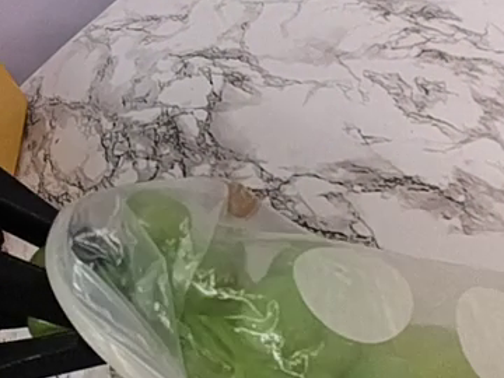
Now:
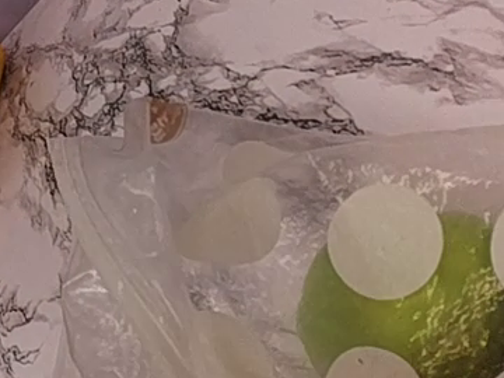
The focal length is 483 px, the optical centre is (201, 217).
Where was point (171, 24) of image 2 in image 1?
[204, 108]
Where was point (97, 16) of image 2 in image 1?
[125, 81]
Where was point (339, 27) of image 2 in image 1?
[366, 142]
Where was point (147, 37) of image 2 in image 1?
[180, 117]
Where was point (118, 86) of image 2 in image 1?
[150, 164]
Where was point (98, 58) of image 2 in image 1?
[129, 129]
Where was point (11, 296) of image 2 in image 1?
hidden
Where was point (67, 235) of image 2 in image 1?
hidden
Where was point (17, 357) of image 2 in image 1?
out of view
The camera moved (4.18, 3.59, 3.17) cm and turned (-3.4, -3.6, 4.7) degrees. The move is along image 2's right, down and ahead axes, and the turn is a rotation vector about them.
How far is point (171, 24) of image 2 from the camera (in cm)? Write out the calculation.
Same point in image 1: (204, 108)
Lens distortion: too large to triangulate
Depth by eye ~ 35.8 cm
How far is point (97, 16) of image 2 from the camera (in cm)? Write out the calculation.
Same point in image 1: (125, 81)
Lens distortion: too large to triangulate
Depth by eye ~ 43.4 cm
